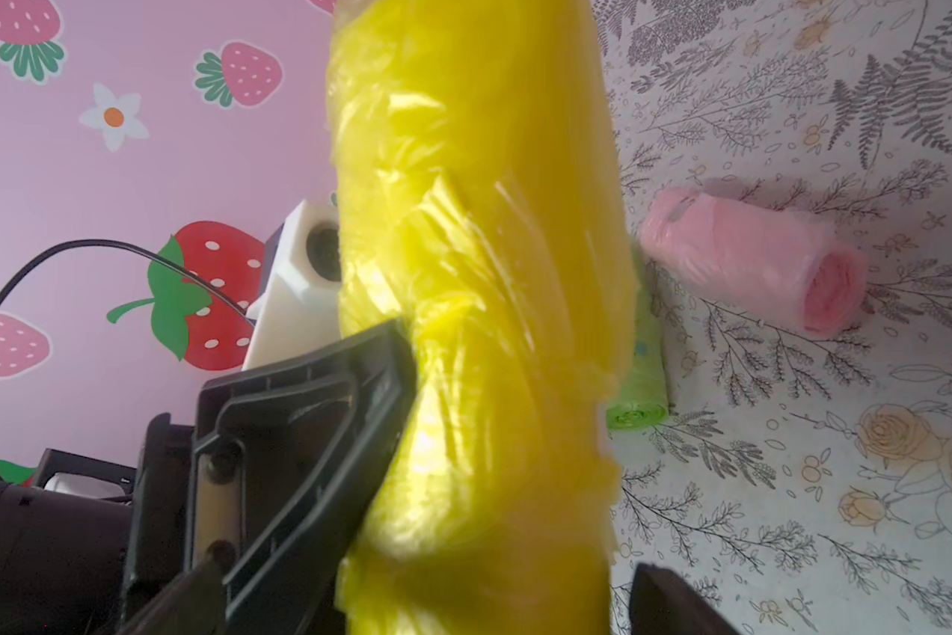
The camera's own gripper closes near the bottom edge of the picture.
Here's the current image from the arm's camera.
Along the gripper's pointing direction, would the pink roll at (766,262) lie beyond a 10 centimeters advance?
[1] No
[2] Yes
2
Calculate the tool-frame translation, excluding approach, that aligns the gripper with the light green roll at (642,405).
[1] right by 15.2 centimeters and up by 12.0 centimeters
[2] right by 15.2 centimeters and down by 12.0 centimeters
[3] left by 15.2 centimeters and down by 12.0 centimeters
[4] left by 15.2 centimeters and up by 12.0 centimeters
2
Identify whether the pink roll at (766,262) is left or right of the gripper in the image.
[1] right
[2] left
1
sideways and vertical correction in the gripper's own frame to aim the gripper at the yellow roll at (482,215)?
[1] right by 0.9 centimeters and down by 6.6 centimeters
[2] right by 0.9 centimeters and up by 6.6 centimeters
2
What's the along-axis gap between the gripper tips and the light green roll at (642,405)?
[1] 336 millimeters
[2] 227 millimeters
2
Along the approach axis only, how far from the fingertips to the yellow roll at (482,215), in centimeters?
1.3 centimeters.
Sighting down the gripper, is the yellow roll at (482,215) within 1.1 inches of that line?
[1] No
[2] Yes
1
